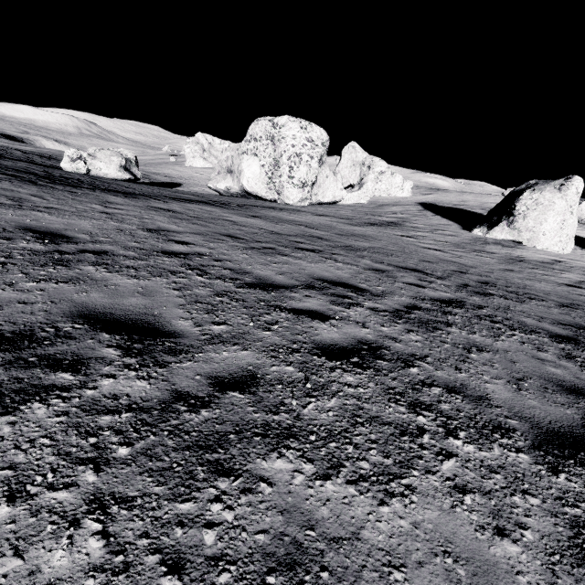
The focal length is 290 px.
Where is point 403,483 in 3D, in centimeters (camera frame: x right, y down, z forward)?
(74, 127, 194)

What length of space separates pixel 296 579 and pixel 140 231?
732 centimetres

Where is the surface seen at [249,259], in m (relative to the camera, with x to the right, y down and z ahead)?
(-0.98, -0.75, 6.59)

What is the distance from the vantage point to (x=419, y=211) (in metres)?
30.3

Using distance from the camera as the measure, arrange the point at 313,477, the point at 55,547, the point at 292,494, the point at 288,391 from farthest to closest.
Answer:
the point at 288,391, the point at 313,477, the point at 292,494, the point at 55,547

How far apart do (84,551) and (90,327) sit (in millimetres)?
2129

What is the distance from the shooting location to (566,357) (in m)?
4.71

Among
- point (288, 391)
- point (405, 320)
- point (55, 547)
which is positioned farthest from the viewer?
point (405, 320)

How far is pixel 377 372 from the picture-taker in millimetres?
3189

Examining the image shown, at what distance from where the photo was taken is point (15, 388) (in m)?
2.08

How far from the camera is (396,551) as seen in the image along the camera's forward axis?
1.55 meters

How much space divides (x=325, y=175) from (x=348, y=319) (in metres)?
27.3

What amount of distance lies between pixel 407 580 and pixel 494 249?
792 inches

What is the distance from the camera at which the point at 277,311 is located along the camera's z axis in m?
4.21

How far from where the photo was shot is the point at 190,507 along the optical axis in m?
1.56

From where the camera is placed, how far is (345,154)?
4575 cm

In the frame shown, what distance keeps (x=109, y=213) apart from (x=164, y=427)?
8313mm

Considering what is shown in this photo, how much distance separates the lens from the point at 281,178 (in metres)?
26.0

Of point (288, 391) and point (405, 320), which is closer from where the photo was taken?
point (288, 391)

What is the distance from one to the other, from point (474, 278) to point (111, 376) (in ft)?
35.3

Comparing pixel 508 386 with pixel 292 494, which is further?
pixel 508 386

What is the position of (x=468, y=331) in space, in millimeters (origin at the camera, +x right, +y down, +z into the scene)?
(2998, 662, 4984)

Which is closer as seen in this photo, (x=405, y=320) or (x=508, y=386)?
(x=508, y=386)
